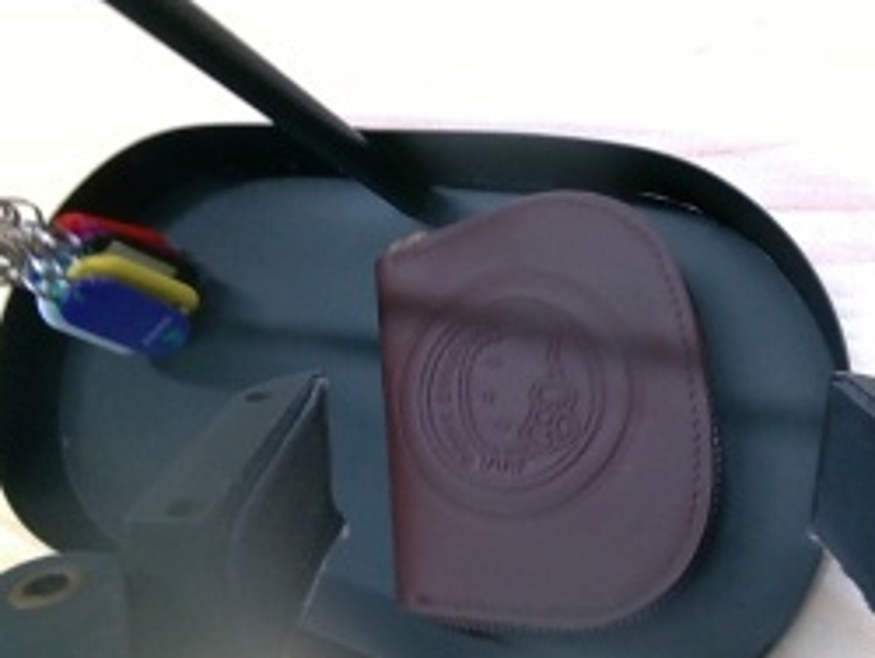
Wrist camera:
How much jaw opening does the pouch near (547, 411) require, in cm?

8.3cm

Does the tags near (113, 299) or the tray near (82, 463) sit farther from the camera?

The tray

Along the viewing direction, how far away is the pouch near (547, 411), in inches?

7.3in

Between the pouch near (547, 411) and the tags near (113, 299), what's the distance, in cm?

15.6cm

